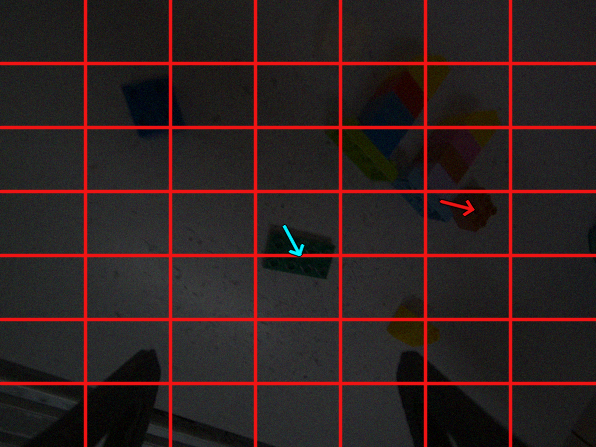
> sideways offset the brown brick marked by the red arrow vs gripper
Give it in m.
0.192 meters right
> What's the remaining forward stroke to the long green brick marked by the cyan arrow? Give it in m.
0.124 meters
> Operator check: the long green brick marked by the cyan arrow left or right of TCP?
right
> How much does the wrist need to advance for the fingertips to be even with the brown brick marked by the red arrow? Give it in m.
0.162 meters
